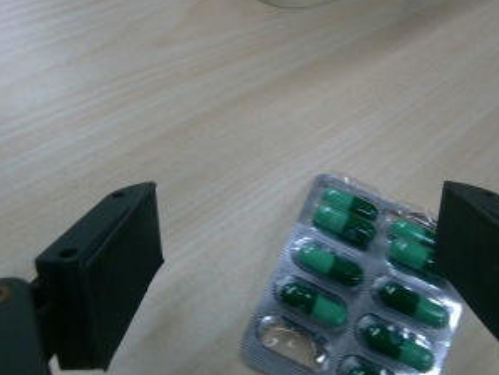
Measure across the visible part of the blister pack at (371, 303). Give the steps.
Real size: about 6.1 cm
Edges: (278, 262), (451, 339)
Size in the image = sqrt((451 - 278)^2 + (339 - 262)^2) = 189 px
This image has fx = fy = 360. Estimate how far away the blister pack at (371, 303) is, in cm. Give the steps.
Depth = focal length * real size / size in the image = 360 * 6.1 / 189 = 11.6 cm
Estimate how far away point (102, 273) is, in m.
0.07
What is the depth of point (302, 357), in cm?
11.1
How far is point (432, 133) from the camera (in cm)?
17.8
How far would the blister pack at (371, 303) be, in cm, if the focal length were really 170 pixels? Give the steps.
Depth = focal length * real size / size in the image = 170 * 6.1 / 189 = 5.5 cm
